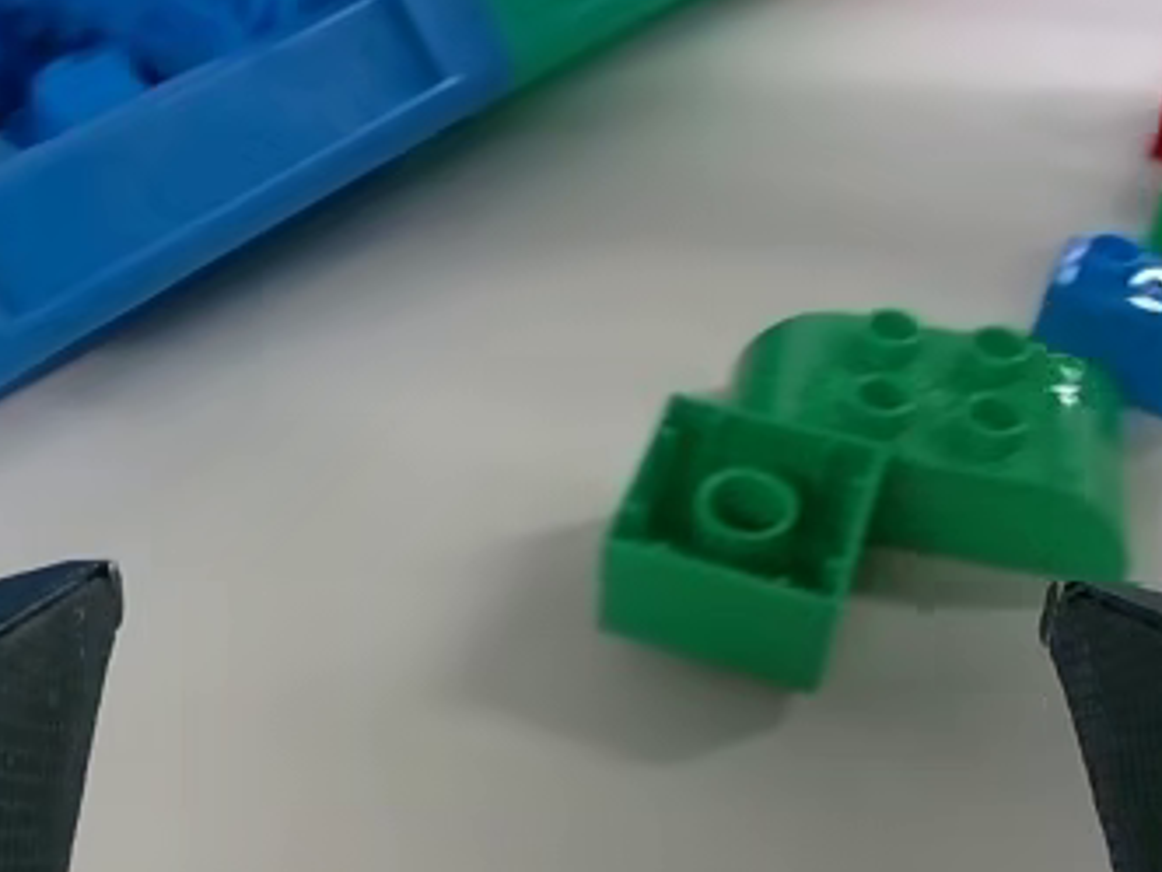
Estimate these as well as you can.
Operator: If the image were rotated 90 degrees counterclockwise, would the blue block at (1160, 323) be above or below the green block at (733, 551)?
Robot: above
Operator: Printed on a clear overhead transparency and flipped over, which side of the green block at (733, 551) would the blue block at (1160, 323) show up on, right or left?
Robot: left
Operator: With image rows numbered from the top starting at zero, is the row number of the blue block at (1160, 323) larger than that of the green block at (733, 551)?
Robot: no
Operator: Starting a slow downward pan at the top of the picture, which would a viewer see before the other: the blue block at (1160, 323) or the green block at (733, 551)?
Robot: the blue block
